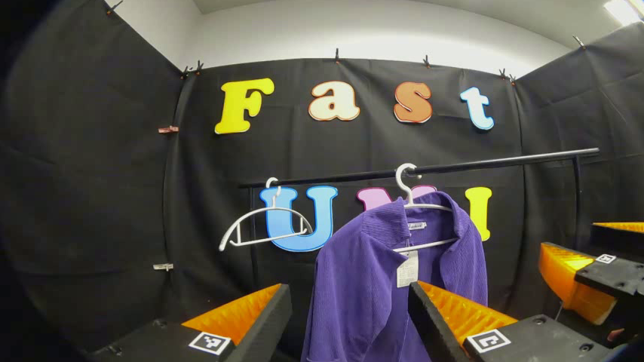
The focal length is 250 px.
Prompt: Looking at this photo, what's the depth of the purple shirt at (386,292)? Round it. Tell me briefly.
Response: 40 centimeters from the camera.

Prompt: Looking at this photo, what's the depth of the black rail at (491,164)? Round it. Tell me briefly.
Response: 35 centimeters from the camera.

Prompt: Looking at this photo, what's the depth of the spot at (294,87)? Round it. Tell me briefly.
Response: 109 centimeters from the camera.

